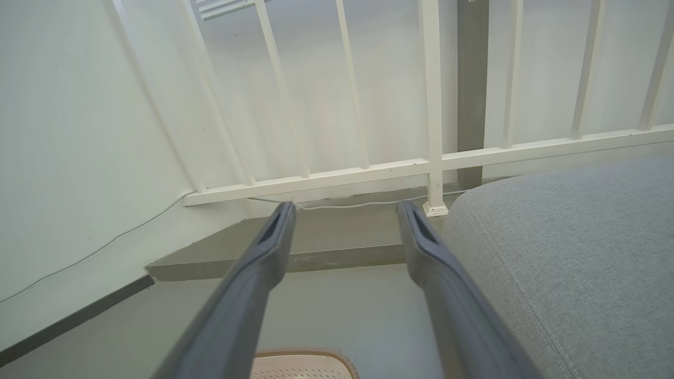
**Compare pixel (178,292) with pixel (145,35): which one is closer to the camera?**
pixel (145,35)

**Which would the camera see as farther away: pixel (601,79) or pixel (385,187)?**
pixel (385,187)

**nearer the camera? pixel (185,303) or pixel (473,365)**
pixel (473,365)

